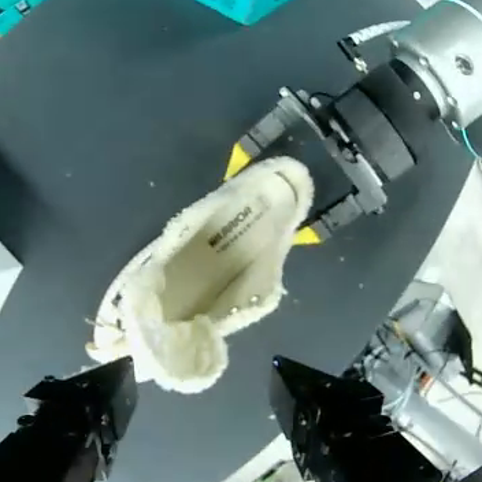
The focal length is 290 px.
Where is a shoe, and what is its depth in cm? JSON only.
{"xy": [217, 264], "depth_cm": 28.0}
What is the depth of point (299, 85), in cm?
28.4
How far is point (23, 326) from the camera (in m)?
0.286
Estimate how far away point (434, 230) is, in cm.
31.2
